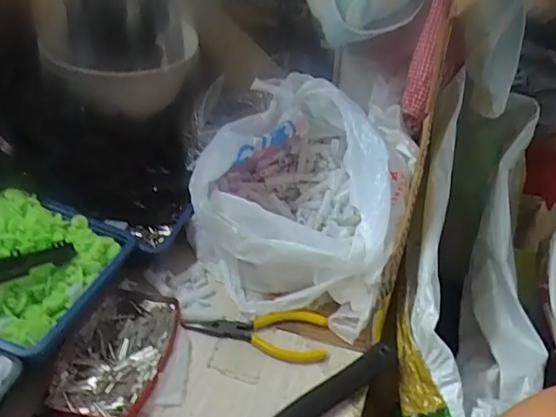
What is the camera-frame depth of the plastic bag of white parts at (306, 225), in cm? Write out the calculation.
Edges: (330, 82), (330, 329)
Actual size across the line of sight ≈ 25.0 cm
Size in the image = 329 − 82 = 247 px
Focal length ≈ 500 px
Distance = focal length × actual size / size in the image = 500 × 25.0 / 247 = 50.6 cm
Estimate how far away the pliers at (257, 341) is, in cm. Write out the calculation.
Edges: (180, 324), (327, 324)
Actual size across the line of sight ≈ 12.7 cm
Size in the image = 327 − 180 = 147 px
Distance = focal length × actual size / size in the image = 500 × 12.7 / 147 = 43.2 cm
